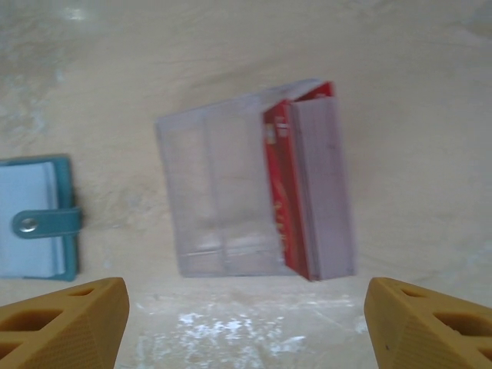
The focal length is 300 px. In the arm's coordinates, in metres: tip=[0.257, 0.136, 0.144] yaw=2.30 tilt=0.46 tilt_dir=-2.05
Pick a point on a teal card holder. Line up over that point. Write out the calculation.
Teal card holder: pixel (58, 223)
Going straight down, the gripper lands at: (278, 220)
Error right in the picture ≈ -0.167 m
Error up in the picture ≈ -0.004 m
Picture right, in the arm's axes = (cos(yaw), sin(yaw)) = (cos(2.30), sin(2.30)) = (-0.666, 0.746)
Picture up, in the arm's axes = (-sin(yaw), cos(yaw)) = (-0.746, -0.666)
Move = error right * picture right + error up * picture up = -0.167 * (-0.666, 0.746) + (-0.004) * (-0.746, -0.666) = (0.114, -0.122) m
Goal = tip + move = (0.257, 0.136) + (0.114, -0.122) = (0.371, 0.014) m
Length of the move = sqrt(0.114^2 + (-0.122)^2) = 0.167 m
Lined up to begin with (within 0.02 m)? 0.167 >= 0.02, so no
